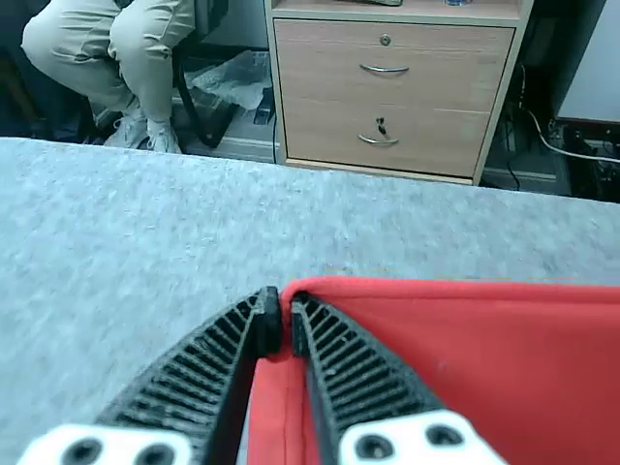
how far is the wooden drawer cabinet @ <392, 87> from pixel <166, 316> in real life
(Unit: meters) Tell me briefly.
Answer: 0.812 metres
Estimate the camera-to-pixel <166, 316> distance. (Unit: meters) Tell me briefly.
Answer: That's 0.303 metres.
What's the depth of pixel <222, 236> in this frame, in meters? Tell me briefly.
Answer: That's 0.349 metres.
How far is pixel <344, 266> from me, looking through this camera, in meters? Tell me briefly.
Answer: The depth is 0.307 metres.
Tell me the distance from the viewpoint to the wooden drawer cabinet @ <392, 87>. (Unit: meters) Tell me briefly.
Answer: It's roughly 0.964 metres from the lens.
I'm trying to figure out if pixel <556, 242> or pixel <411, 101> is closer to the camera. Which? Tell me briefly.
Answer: Pixel <556, 242> is in front.
